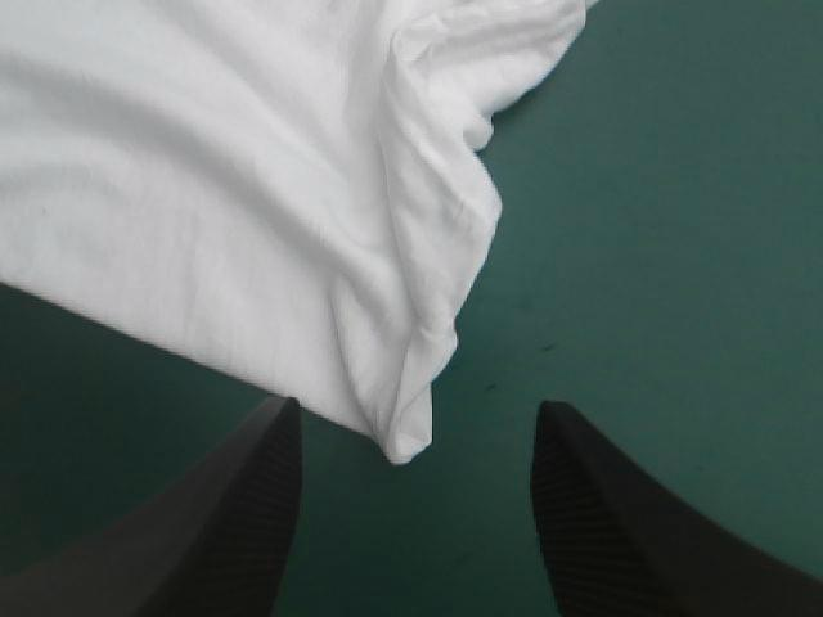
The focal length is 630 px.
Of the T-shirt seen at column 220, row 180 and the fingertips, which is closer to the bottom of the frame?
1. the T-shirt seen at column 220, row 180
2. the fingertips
2
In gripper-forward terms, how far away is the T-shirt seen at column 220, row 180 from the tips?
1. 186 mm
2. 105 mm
1
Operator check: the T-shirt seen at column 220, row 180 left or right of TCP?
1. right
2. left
2
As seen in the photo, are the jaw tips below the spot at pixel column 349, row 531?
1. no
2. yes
1
